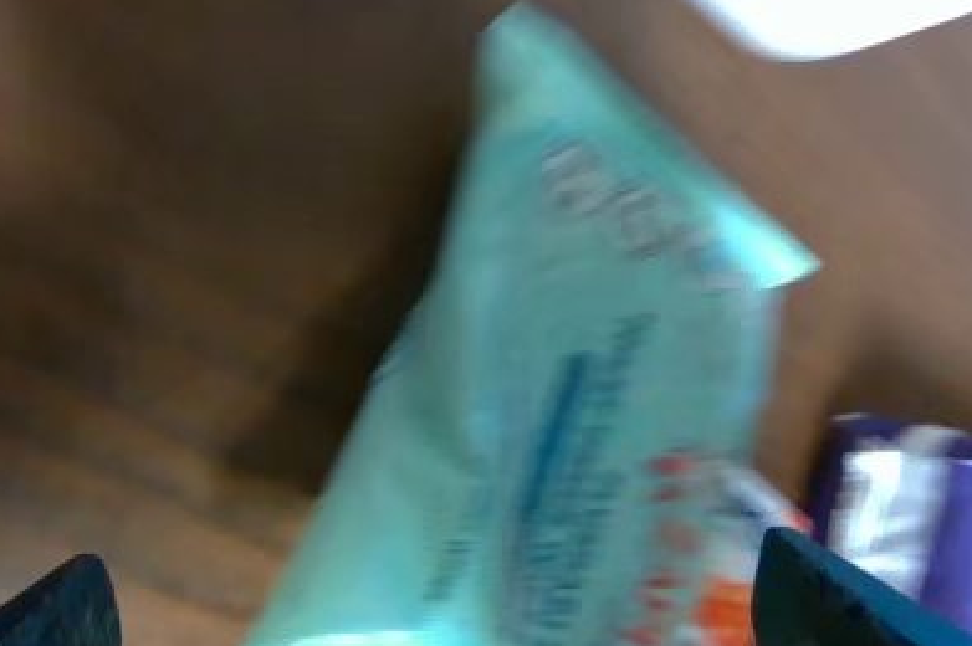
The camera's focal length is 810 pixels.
The side offset from the fingertips to the purple pack at <938, 508> works out to 13 cm to the right.
The side offset from the fingertips to the packet at <476, 619> works out to 1 cm to the right.
The approach-axis offset between the TCP and the purple pack at <938, 508> is 10 cm.
